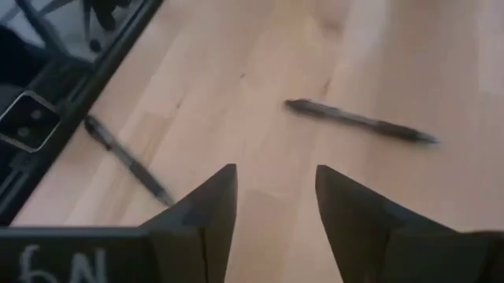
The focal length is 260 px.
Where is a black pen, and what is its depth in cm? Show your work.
Location: (305, 106)
Opposite edges: (286, 101), (436, 142)
Size in the image = √((436 - 286)² + (142 - 101)²) = 156 px
True size ≈ 14.3 cm
Depth = focal length × true size / size in the image = 260 × 14.3 / 156 = 23.8 cm
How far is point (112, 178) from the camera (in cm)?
23.3
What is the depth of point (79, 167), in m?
0.24
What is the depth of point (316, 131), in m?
0.24
